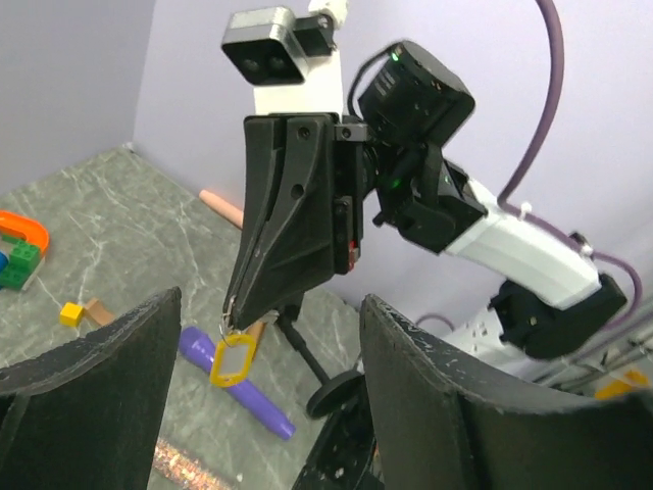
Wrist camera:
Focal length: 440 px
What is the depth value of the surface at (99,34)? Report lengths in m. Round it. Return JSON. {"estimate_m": 0.74}
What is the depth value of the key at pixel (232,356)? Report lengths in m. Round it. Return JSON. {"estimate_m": 0.24}
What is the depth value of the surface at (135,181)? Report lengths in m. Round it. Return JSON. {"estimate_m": 0.92}
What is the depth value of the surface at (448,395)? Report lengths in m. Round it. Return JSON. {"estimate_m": 0.07}
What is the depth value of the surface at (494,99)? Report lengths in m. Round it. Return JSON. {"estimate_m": 0.70}
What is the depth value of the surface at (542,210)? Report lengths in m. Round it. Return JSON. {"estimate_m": 0.77}
